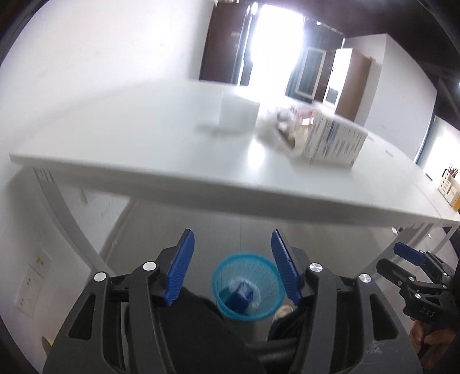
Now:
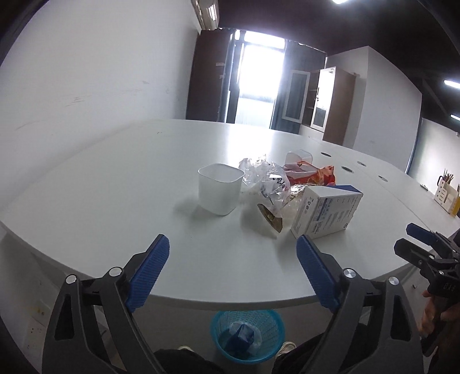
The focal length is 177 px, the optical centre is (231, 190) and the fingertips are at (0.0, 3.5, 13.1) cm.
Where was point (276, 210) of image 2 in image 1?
[290, 129]
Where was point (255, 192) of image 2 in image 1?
[270, 121]
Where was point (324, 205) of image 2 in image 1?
[332, 127]
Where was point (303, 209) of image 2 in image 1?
[313, 131]
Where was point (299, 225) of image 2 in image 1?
[309, 147]
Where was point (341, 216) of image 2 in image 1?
[347, 148]
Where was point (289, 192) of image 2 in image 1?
[301, 122]
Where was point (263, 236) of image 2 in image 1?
[278, 150]
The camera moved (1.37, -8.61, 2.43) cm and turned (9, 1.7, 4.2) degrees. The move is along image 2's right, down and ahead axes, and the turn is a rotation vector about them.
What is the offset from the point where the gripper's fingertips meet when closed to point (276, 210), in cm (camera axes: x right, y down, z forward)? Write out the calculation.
Same point in image 1: (290, 129)
Lens distortion: too large to triangulate
Depth ≈ 23.9 cm
Right of the camera ≈ 6.2 cm
Down from the camera ≈ 2.8 cm
Offset = (right, down, depth) - fingertips = (6.2, 2.8, 23.9) - (0.0, 3.5, 13.1) = (6.2, -0.7, 10.8) cm
Between the fingers? no
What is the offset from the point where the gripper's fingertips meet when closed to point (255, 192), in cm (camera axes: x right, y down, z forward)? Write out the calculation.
Same point in image 1: (270, 121)
Lens distortion: too large to triangulate
Depth ≈ 31.3 cm
Right of the camera = (x - centre x) * depth / focal length = (255 - 231) * 31.3 / 177 = 4.2 cm
Down from the camera = (y - centre y) * depth / focal length = (192 - 190) * 31.3 / 177 = 0.4 cm
Offset = (right, down, depth) - fingertips = (4.2, 0.4, 31.3) - (0.0, 3.5, 13.1) = (4.2, -3.1, 18.2) cm
Between the fingers? no
